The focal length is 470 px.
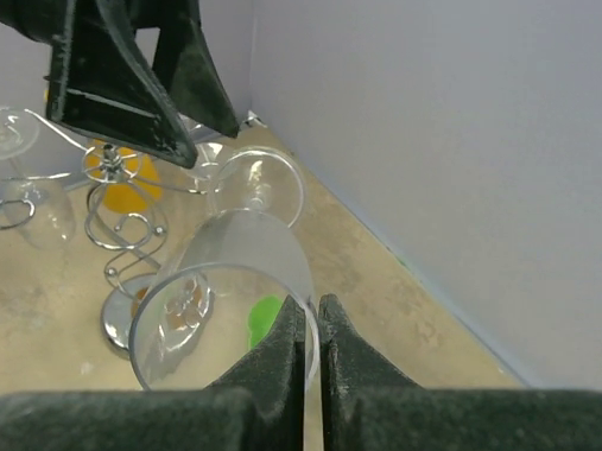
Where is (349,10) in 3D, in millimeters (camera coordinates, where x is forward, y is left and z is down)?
(739, -76, -336)

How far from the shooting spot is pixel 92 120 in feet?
0.926

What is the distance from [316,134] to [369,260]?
27.4 centimetres

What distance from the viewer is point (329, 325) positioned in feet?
0.368

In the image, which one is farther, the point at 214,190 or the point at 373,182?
the point at 373,182

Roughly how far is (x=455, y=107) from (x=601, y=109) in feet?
0.629

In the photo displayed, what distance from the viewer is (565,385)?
675mm

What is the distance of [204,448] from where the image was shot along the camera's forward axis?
0.032 metres

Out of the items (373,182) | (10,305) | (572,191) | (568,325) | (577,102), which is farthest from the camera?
(373,182)

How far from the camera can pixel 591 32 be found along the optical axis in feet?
1.598

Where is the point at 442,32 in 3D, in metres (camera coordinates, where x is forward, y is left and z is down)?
(0.626, -0.189, -0.258)

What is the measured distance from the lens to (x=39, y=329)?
684mm

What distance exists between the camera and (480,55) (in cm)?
59.5

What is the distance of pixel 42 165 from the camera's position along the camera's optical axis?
85.5cm

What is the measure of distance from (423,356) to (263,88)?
2.101 ft

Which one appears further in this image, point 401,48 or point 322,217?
point 322,217

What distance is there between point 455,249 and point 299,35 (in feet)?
1.544
